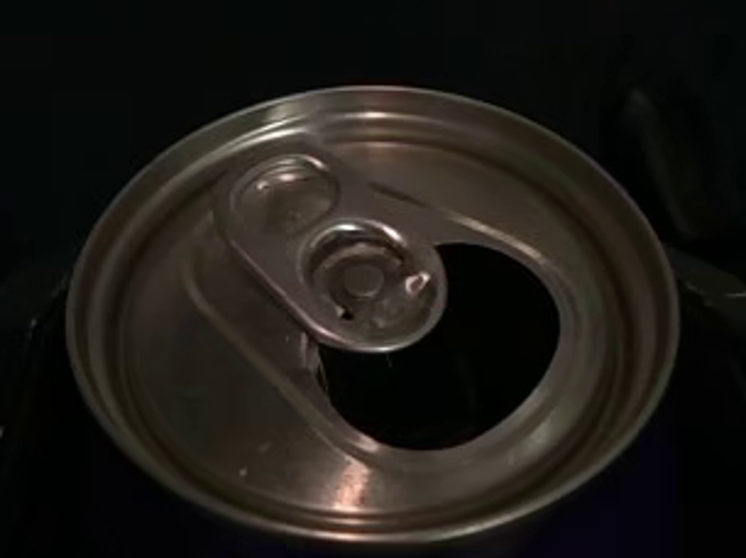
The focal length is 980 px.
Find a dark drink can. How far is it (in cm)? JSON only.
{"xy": [375, 321], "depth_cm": 7.6}
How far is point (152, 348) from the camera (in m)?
0.079
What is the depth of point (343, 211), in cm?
8.2
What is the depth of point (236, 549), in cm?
6.7
